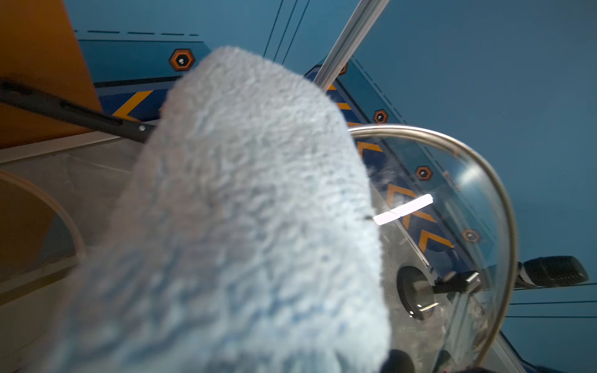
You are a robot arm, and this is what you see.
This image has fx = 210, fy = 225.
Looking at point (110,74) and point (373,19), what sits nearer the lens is point (110,74).
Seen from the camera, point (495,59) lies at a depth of 42.8 centimetres.
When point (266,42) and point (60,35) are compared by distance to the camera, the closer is point (60,35).
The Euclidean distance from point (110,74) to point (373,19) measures 60.2 centimetres.
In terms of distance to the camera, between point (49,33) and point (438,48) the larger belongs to point (438,48).
